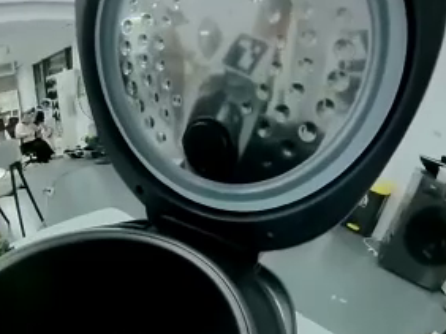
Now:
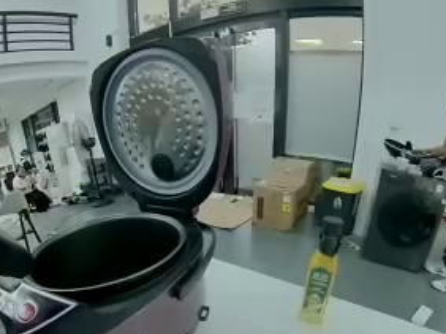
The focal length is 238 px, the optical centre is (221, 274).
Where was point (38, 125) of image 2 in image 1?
[50, 71]
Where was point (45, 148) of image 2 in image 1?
[53, 95]
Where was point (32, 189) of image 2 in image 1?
[35, 137]
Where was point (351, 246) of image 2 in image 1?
[369, 250]
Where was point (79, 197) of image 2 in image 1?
[83, 151]
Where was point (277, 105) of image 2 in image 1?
hidden
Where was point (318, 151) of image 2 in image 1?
hidden
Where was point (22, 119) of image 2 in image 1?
[34, 63]
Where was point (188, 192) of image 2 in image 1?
[261, 218]
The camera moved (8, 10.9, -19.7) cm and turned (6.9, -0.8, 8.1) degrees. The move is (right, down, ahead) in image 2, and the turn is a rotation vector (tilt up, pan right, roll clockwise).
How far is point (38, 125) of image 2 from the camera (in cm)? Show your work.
Same point in image 1: (50, 71)
Lens distortion: too large to triangulate
Estimated depth ~ 406.0 cm
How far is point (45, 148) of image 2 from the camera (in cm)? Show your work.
Same point in image 1: (53, 95)
Lens distortion: too large to triangulate
Estimated depth ~ 403.3 cm
